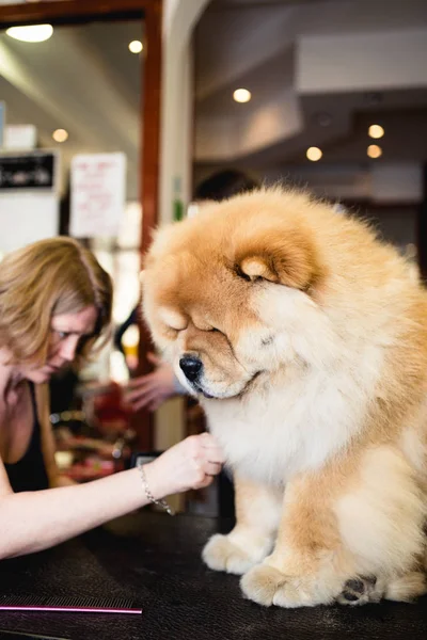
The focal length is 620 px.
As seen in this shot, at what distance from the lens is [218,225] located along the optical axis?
97 cm

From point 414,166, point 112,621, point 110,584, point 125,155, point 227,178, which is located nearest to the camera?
point 112,621

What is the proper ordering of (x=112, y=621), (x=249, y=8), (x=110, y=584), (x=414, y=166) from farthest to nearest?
(x=414, y=166) > (x=249, y=8) > (x=110, y=584) > (x=112, y=621)

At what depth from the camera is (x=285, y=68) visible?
4590 millimetres

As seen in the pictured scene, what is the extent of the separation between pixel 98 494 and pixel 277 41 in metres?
3.72

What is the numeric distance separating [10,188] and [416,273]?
195 centimetres

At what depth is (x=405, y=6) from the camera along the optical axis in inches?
141

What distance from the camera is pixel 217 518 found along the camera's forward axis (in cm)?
143

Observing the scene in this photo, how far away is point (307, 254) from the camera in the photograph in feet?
2.85

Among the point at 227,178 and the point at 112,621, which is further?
the point at 227,178

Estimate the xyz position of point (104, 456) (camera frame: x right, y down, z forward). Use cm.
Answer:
(-46, 57, 262)

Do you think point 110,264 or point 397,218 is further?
point 397,218

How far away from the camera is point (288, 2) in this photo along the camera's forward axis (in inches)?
140

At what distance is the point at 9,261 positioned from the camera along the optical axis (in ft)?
4.33

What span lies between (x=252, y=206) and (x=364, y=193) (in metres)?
6.21

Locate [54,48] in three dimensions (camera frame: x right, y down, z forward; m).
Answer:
(-0.66, -1.14, 2.60)

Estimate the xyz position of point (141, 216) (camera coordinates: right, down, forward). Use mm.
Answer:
(-268, -387, 2314)

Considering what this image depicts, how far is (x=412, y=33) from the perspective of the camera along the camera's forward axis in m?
3.88

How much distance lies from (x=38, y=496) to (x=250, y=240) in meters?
0.56

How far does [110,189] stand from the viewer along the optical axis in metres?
2.48

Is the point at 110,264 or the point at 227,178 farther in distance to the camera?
the point at 110,264

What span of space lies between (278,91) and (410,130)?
49.8 inches

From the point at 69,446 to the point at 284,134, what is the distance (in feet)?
11.6
